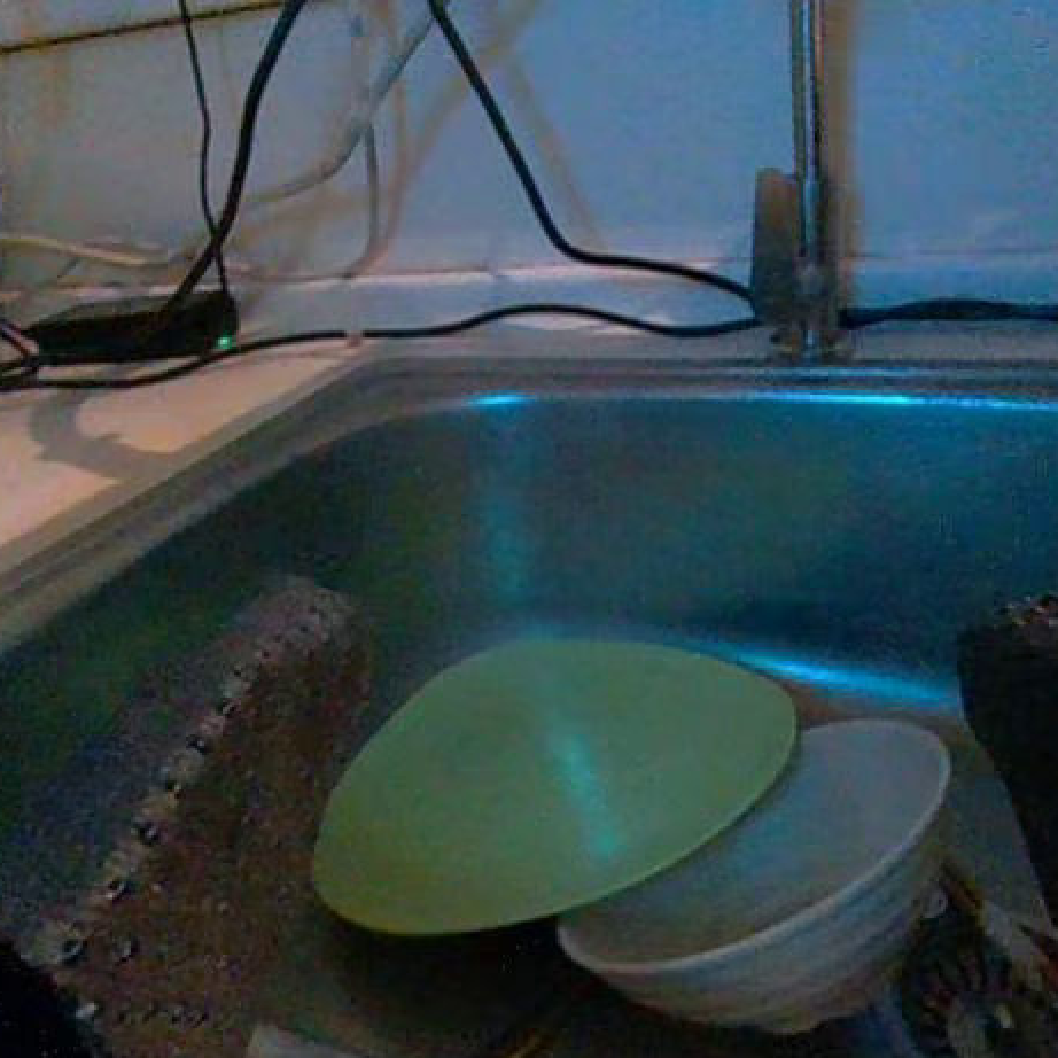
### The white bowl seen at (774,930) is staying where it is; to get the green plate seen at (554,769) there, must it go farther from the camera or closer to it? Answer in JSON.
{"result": "closer"}

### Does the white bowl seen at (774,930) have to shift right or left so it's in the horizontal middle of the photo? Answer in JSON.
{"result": "left"}

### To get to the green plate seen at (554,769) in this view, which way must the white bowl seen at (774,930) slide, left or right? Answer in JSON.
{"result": "left"}

